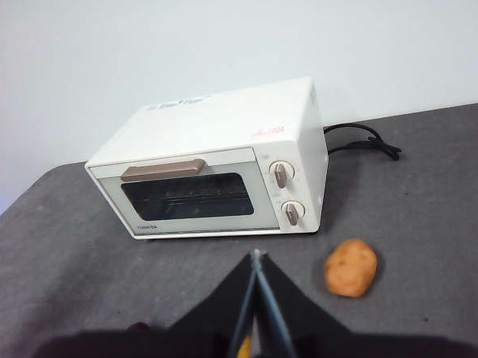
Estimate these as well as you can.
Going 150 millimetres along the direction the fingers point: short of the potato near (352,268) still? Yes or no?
yes

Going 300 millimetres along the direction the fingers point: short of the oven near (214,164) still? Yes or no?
yes

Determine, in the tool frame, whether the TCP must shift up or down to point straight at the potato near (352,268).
down

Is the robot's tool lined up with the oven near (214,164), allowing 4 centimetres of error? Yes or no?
no

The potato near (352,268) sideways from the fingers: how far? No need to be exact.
12 centimetres to the right

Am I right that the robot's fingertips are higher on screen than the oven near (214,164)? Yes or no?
no

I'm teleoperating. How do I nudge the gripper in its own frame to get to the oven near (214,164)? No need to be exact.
7 centimetres to the left, then 8 centimetres down, then 40 centimetres forward

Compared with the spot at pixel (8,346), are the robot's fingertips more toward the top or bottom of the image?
top

